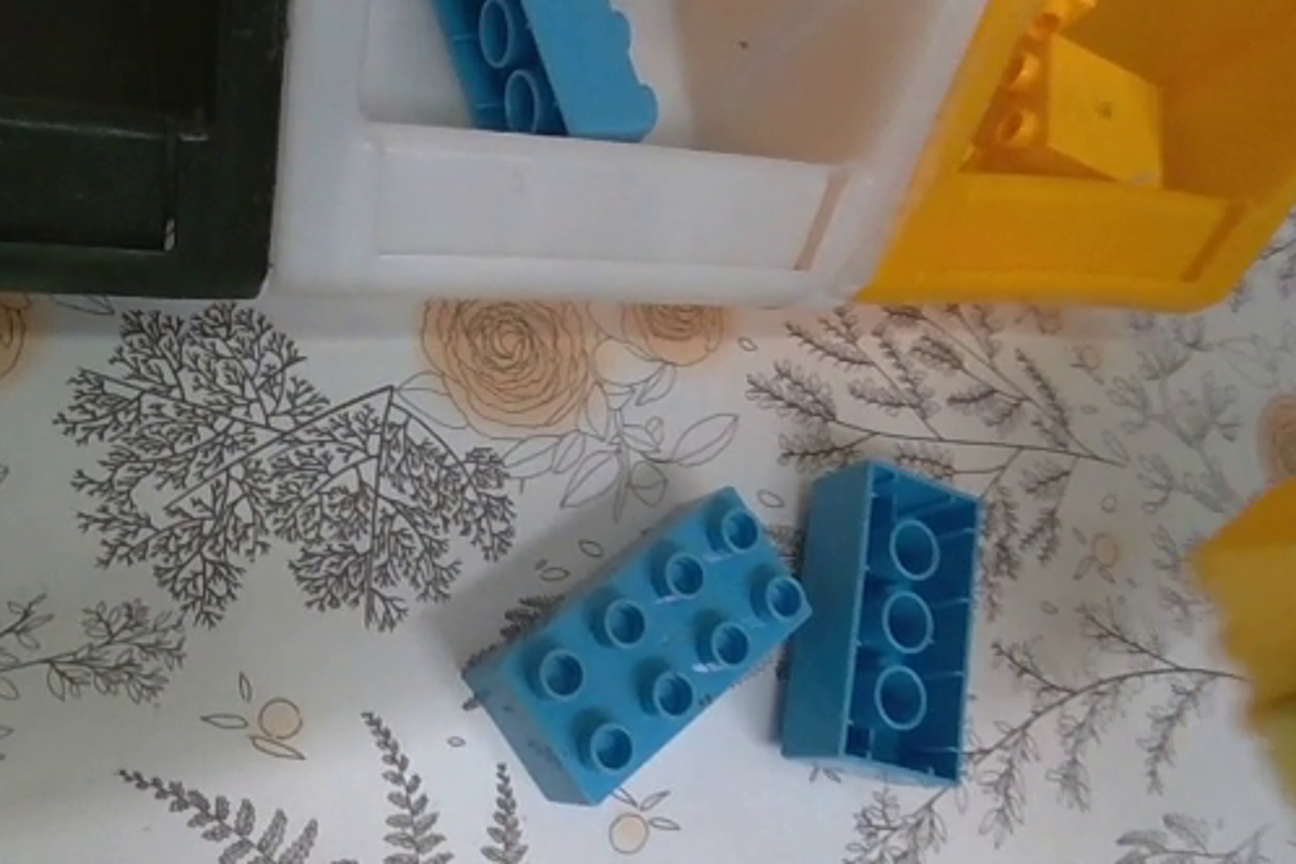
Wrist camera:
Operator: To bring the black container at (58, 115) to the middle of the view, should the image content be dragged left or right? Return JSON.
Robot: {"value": "right"}
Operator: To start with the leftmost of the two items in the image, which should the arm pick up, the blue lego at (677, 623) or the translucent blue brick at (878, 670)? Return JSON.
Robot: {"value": "the blue lego"}
